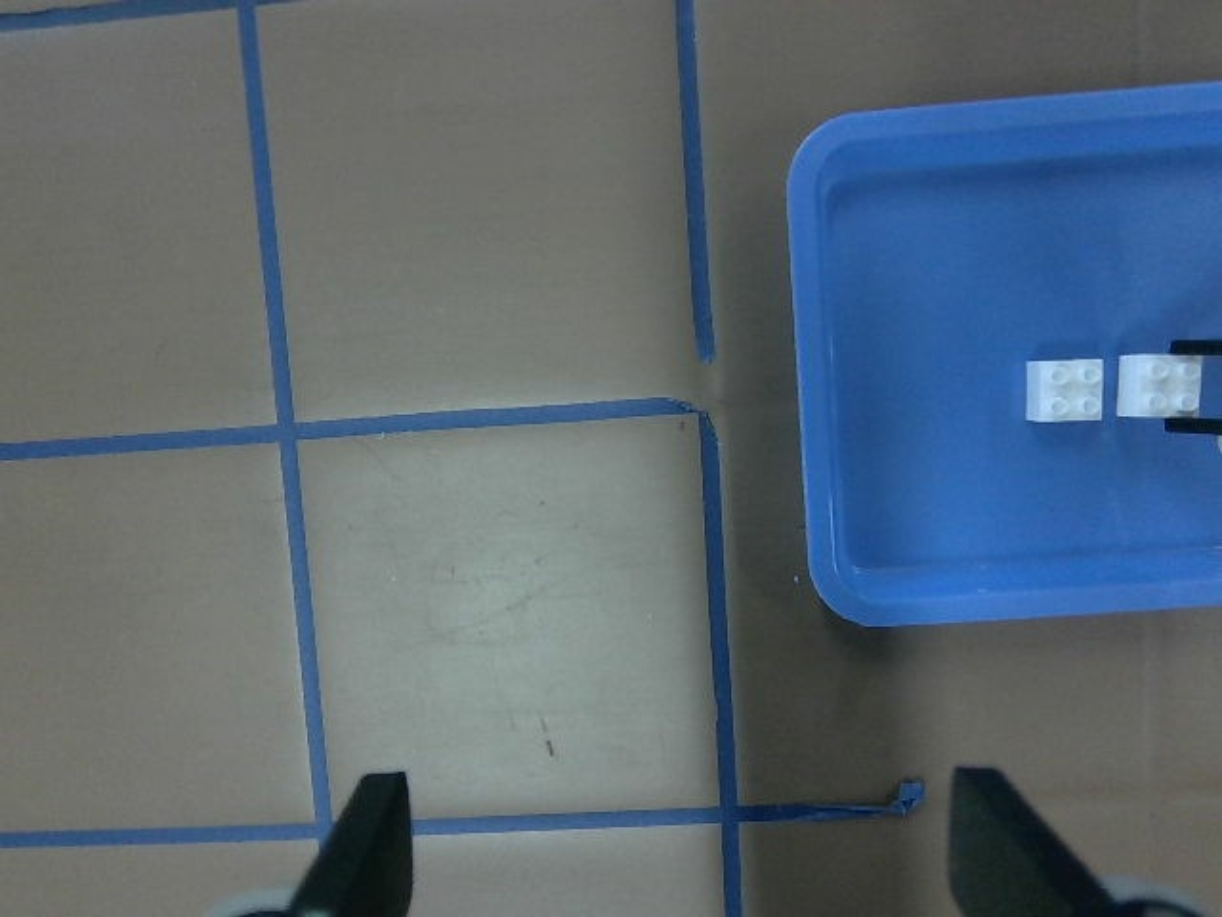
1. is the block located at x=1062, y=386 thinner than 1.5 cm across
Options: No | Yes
No
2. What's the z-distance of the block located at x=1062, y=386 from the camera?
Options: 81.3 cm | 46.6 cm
46.6 cm
